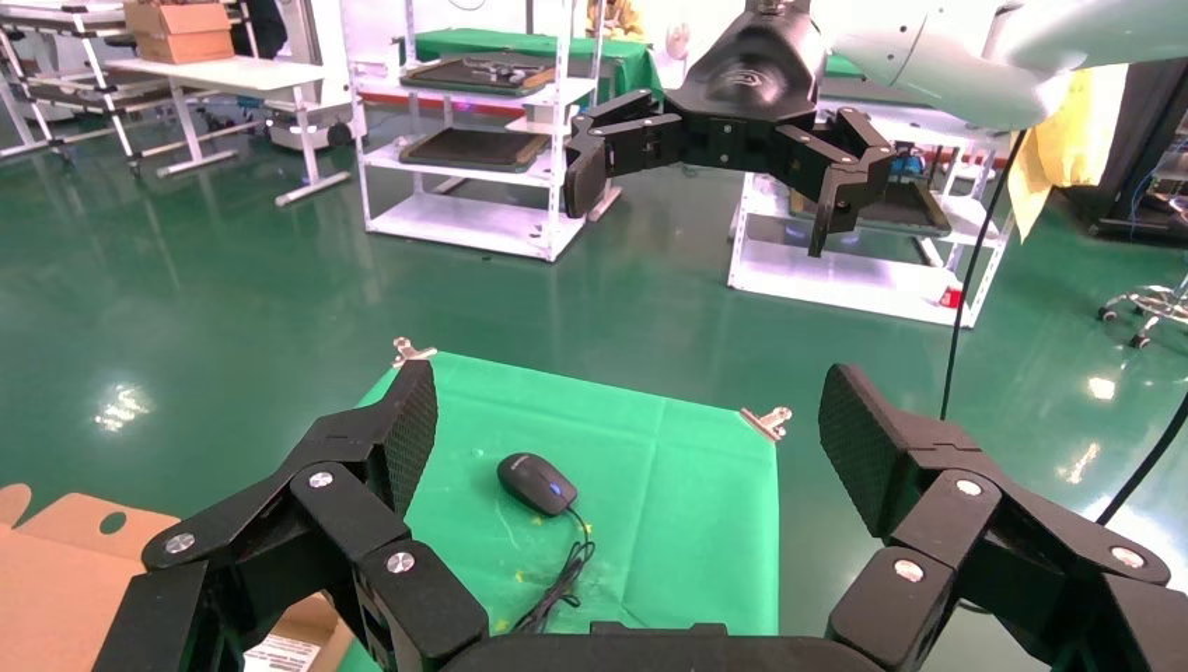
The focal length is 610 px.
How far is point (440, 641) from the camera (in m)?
0.074
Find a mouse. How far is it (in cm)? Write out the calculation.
Location: (534, 482)
Edges: (508, 456), (562, 510)
Apparent size = sqrt((562 - 508)^2 + (510 - 456)^2) = 76 px
Real size ≈ 8.6 cm
Distance from the camera = focal length * real size / apparent size = 610 * 8.6 / 76 = 69.0 cm
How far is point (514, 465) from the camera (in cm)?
68.3
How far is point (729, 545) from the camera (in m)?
0.664
